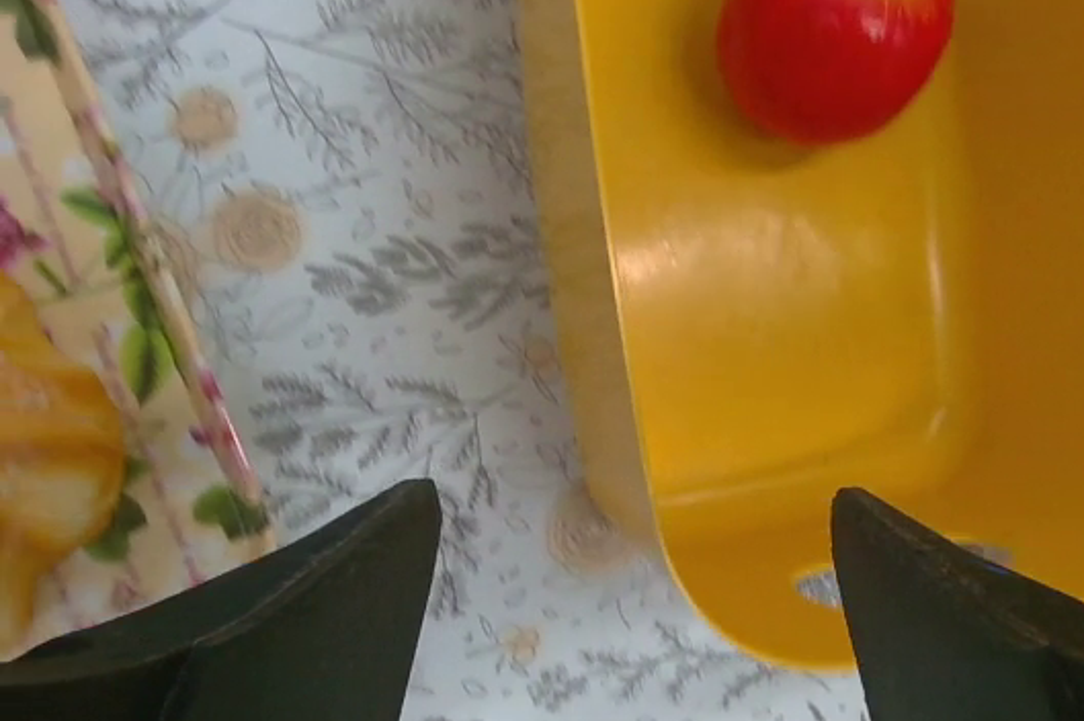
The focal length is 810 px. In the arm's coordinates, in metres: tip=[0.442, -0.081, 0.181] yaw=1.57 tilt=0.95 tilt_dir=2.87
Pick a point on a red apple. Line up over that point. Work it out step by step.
Red apple: pixel (835, 21)
Going straight down, the gripper lands at: (487, 462)
Gap right in the picture ≈ 0.097 m
Gap up in the picture ≈ 0.146 m
Picture right, in the arm's axes = (cos(yaw), sin(yaw)) = (cos(1.57), sin(1.57)) = (0.001, 1.000)
Picture up, in the arm's axes = (-sin(yaw), cos(yaw)) = (-1.000, 0.001)
Move = gap right * picture right + gap up * picture up = 0.097 * (0.001, 1.000) + 0.146 * (-1.000, 0.001) = (-0.146, 0.097) m
Target = tip + move = (0.442, -0.081) + (-0.146, 0.097) = (0.296, 0.016) m
Length of the move = sqrt((-0.146)^2 + 0.097^2) = 0.175 m
Lined up to begin with (within 0.02 m)? 0.175 >= 0.02, so no
